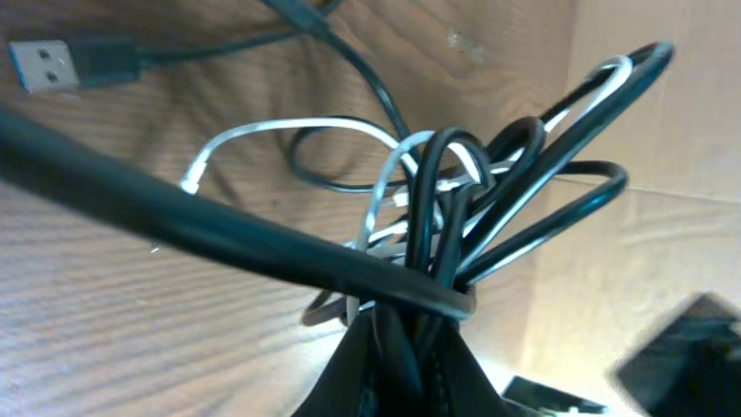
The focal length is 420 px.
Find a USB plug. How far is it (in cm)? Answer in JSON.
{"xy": [86, 63], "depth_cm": 13.1}
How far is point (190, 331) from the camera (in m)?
0.18
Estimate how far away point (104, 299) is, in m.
0.15
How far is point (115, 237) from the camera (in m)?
0.15
